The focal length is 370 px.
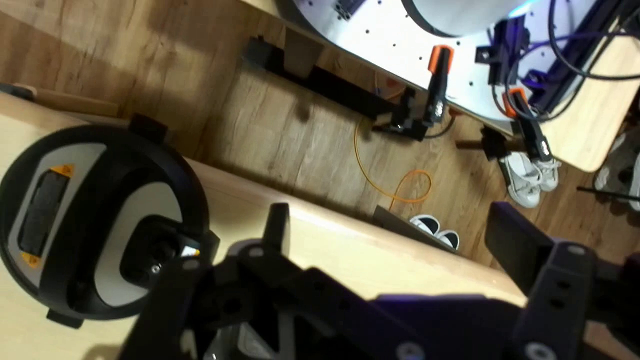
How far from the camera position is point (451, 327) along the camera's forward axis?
0.087 metres

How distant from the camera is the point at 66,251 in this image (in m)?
0.413

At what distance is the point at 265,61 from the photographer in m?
1.172

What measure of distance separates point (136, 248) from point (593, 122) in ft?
2.172

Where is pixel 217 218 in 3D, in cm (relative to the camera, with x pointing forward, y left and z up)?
(53.2, 15.2, -5.5)

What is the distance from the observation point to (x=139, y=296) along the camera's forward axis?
0.482 meters

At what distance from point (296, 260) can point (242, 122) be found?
2.660 ft

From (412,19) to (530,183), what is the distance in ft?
3.662

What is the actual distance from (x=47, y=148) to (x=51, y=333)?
0.264 meters

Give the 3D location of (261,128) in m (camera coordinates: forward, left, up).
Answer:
(1.272, 0.212, 0.181)

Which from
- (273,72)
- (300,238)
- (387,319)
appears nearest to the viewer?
(387,319)

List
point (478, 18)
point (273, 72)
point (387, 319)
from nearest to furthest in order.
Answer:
point (387, 319), point (478, 18), point (273, 72)

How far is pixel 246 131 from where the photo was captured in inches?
49.88

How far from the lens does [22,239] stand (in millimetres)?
458

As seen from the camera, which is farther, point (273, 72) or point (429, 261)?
point (273, 72)

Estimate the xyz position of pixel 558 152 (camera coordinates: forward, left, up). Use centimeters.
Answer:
(54.4, -34.9, 4.2)

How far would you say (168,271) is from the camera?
0.104 meters

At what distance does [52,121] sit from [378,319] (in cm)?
56.6

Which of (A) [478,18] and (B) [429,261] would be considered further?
(B) [429,261]

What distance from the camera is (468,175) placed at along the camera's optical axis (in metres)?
1.396

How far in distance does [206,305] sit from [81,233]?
1.287ft

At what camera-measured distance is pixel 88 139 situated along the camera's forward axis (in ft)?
1.509

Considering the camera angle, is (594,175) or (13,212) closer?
(13,212)
